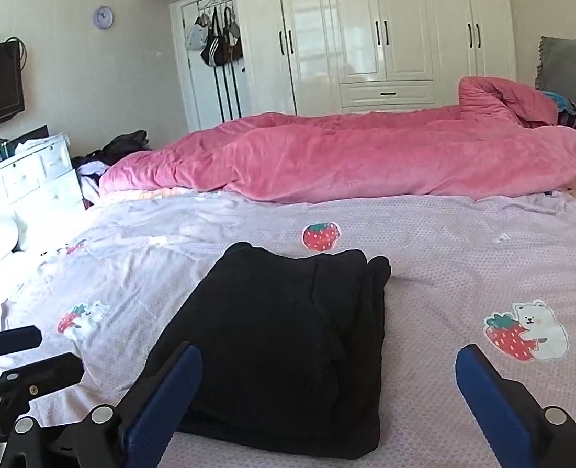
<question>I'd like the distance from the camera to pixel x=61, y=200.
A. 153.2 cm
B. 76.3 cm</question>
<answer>A.</answer>
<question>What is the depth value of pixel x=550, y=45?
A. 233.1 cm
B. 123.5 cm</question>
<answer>B.</answer>
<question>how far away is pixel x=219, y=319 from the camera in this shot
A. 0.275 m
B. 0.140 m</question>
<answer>A.</answer>
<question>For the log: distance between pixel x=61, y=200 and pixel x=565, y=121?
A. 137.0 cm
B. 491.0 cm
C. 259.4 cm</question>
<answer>C.</answer>
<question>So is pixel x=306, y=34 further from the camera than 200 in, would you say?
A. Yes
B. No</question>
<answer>B.</answer>
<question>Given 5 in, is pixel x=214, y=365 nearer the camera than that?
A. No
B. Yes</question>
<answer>A.</answer>
